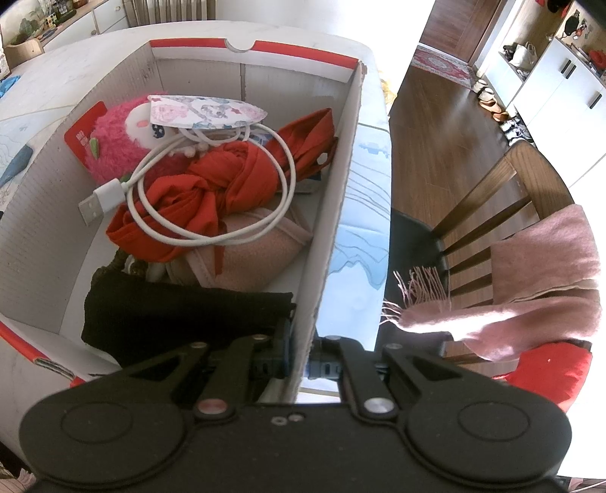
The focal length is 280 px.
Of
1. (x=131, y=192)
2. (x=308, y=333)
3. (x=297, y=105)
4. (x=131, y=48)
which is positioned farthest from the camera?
(x=131, y=48)

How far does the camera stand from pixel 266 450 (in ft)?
0.14

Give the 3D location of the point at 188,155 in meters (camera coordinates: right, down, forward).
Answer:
(-0.069, -0.066, 0.161)

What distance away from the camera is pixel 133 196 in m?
0.14

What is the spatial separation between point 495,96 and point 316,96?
8.415 feet

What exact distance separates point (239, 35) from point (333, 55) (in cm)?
33.2

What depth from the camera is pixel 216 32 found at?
1.256 feet

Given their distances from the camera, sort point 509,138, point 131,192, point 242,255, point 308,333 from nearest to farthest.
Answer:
point 308,333
point 131,192
point 242,255
point 509,138

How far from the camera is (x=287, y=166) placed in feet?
0.63

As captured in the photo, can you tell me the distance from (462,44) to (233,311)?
3.13 metres

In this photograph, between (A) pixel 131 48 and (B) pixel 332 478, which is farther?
(A) pixel 131 48

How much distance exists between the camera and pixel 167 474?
32 mm

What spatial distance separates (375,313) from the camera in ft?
0.72

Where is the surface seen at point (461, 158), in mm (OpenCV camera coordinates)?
(944, -594, 1366)

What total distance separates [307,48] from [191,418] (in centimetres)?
24.7

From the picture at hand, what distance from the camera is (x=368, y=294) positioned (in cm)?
22.6

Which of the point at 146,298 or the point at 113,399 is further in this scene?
the point at 146,298

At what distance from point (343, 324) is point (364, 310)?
0.85 inches

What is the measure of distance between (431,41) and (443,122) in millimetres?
1322

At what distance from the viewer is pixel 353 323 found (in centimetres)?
21.4

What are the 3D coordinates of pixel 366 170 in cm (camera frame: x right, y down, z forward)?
(7.0, -9.3, 27.6)

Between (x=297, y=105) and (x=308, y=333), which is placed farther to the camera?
(x=297, y=105)

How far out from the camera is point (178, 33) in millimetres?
380
